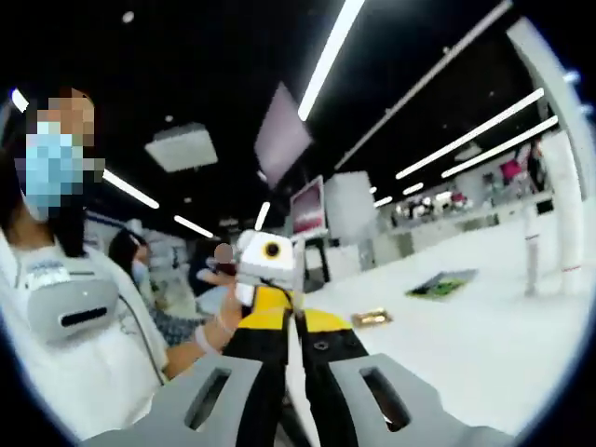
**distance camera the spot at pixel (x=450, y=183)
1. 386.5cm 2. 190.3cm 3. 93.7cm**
1

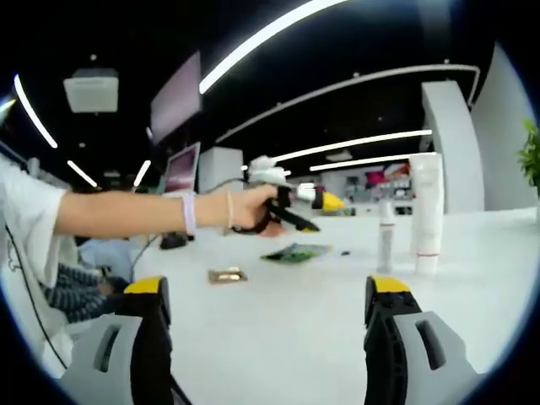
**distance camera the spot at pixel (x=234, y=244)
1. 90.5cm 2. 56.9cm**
2

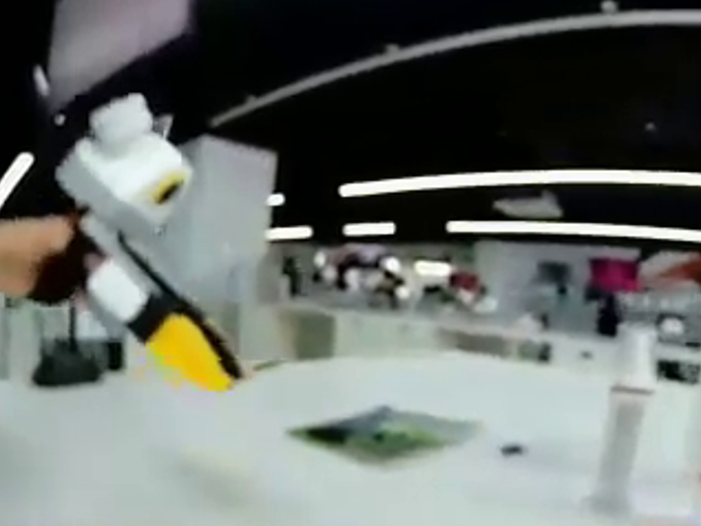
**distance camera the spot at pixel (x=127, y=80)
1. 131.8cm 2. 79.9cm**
2

